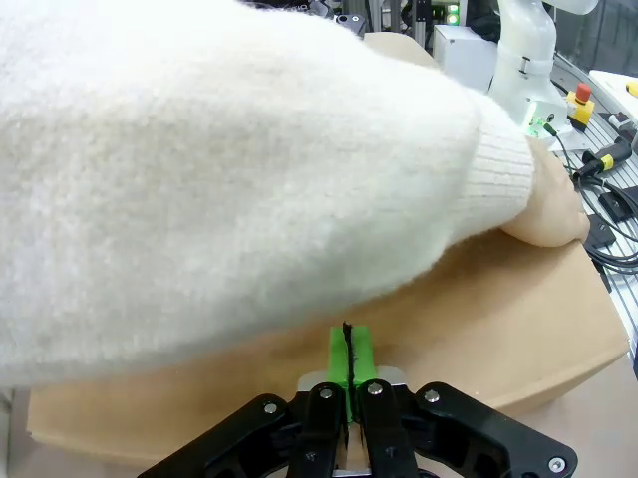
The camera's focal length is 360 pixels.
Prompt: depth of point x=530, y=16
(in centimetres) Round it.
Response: About 46 cm.

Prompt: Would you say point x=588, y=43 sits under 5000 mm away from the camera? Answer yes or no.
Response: Yes.

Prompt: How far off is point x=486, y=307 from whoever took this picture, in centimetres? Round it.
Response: About 17 cm.

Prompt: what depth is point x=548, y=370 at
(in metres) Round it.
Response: About 0.15 m.

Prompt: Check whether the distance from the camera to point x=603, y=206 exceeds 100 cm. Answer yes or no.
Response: No.

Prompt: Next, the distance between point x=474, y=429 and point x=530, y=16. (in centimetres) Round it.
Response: About 67 cm.

